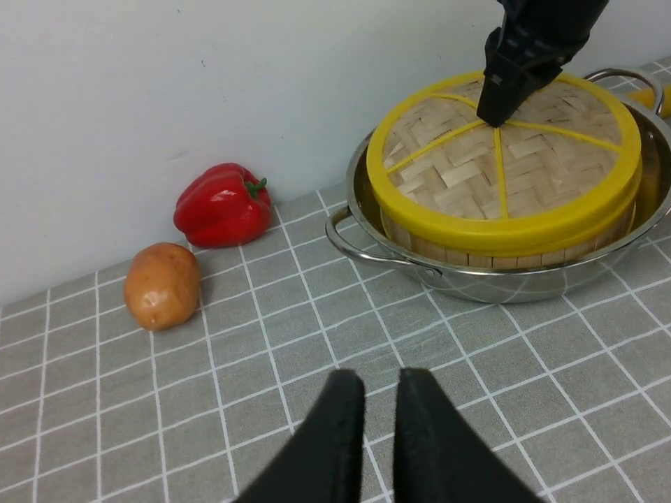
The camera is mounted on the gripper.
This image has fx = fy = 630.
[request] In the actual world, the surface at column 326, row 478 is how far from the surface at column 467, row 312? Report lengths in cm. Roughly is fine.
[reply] 45cm.
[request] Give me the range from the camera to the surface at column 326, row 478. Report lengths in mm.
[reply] 78mm.
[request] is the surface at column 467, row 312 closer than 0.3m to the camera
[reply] Nope.
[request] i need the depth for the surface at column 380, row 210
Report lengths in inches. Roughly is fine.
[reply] 21in.
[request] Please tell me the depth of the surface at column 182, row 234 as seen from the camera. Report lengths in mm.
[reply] 666mm.
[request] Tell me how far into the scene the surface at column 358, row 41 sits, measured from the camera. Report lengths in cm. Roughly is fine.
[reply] 60cm.
